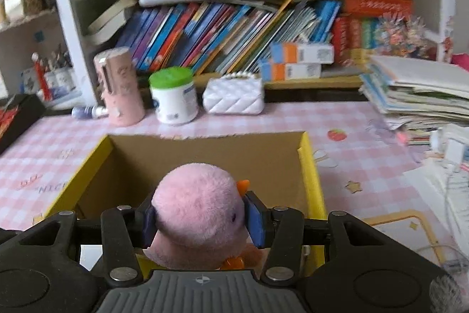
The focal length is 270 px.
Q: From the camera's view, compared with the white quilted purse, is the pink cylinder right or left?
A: Left
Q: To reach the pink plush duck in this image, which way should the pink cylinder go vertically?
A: Down
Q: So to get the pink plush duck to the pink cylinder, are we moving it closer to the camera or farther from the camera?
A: Farther
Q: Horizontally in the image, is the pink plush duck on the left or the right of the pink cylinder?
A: Right
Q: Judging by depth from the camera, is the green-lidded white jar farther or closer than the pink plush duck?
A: Farther
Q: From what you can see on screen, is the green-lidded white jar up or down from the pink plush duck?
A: Up
